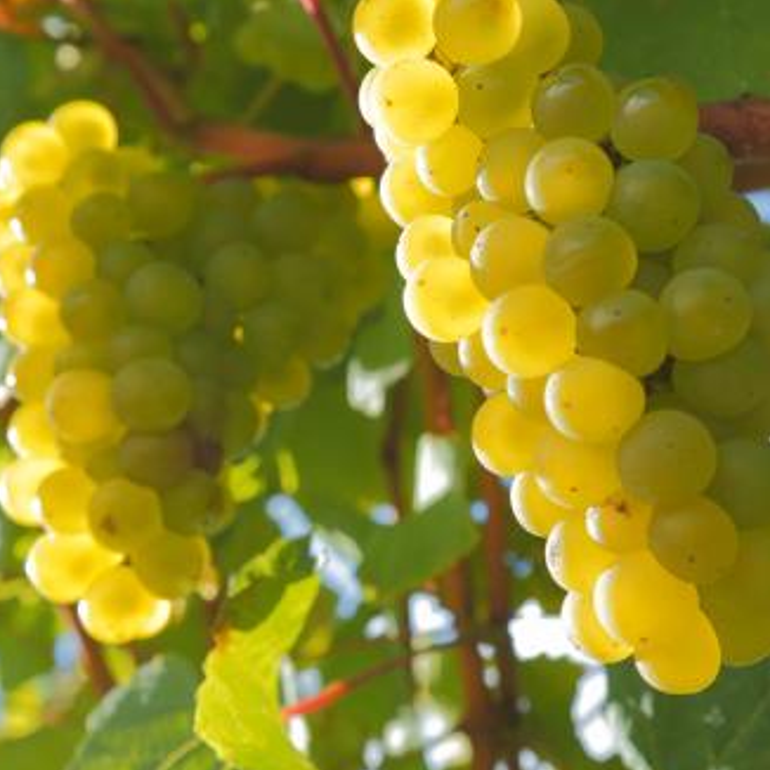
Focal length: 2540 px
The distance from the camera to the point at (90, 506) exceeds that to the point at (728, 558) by 127 mm.
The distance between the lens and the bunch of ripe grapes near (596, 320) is 421 mm.
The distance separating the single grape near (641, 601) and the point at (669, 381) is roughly 39 mm.
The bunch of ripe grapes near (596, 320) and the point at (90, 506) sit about 156 mm from each other.
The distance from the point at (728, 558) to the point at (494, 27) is 103 mm.
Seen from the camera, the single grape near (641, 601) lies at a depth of 420 mm.
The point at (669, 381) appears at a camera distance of 432 mm.
